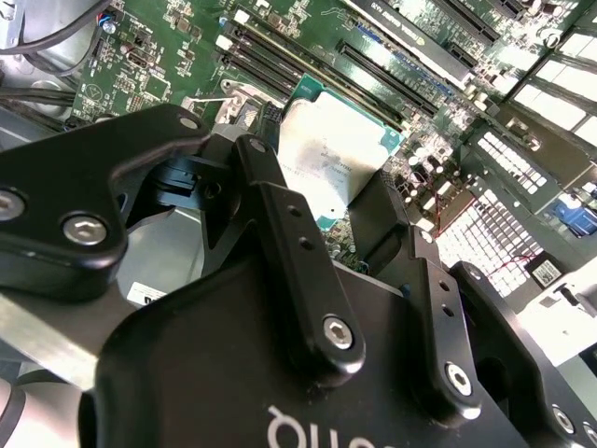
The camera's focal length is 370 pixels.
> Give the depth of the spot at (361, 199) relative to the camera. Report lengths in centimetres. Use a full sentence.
The estimated depth of the spot at (361, 199) from the camera is 15.9 cm.
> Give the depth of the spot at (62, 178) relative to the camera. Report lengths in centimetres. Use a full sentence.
The estimated depth of the spot at (62, 178) from the camera is 6.8 cm.
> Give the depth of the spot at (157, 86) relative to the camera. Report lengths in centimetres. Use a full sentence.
The estimated depth of the spot at (157, 86) from the camera is 28.2 cm.
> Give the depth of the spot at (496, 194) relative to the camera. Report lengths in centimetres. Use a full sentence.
The estimated depth of the spot at (496, 194) from the camera is 28.5 cm.
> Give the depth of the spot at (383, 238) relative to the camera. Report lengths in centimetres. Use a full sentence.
The estimated depth of the spot at (383, 238) from the camera is 13.7 cm.
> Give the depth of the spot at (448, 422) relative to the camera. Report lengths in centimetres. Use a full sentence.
The estimated depth of the spot at (448, 422) from the camera is 7.0 cm.
